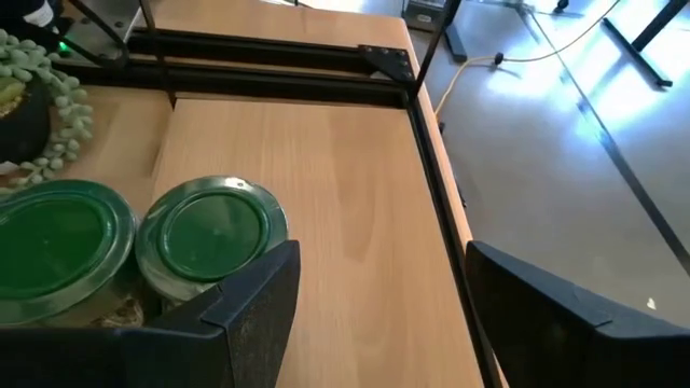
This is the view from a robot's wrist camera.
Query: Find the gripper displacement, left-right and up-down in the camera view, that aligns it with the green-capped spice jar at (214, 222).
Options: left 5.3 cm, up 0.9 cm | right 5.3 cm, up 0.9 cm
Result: left 5.3 cm, up 0.9 cm
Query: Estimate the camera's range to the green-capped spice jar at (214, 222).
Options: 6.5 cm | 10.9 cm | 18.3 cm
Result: 10.9 cm
